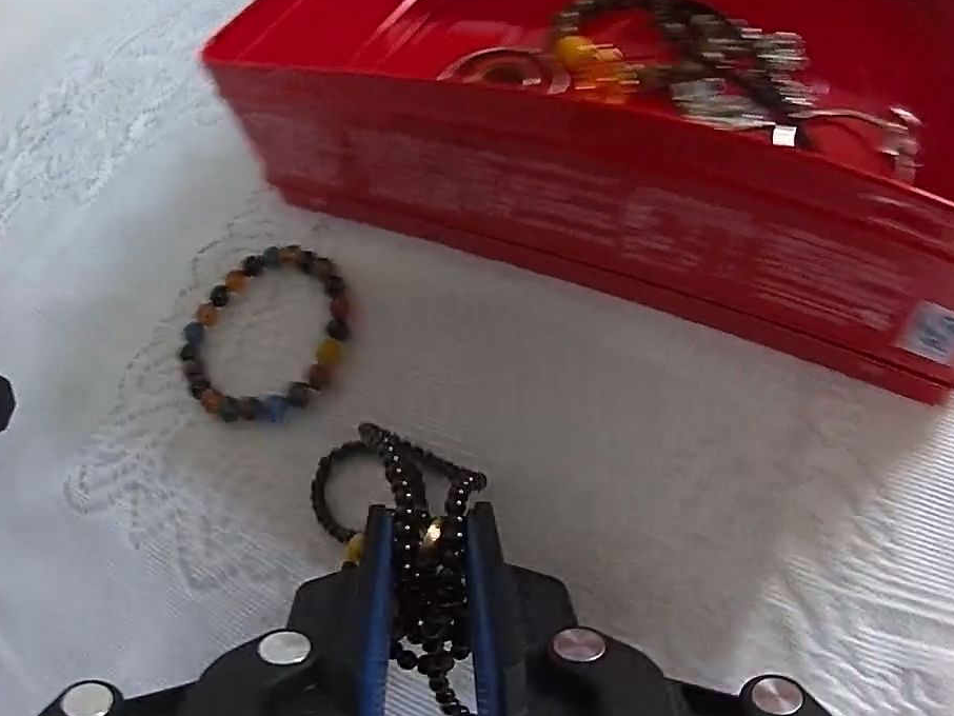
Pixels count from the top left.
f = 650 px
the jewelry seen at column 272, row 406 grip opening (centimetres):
5.9
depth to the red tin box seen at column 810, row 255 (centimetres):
11.9
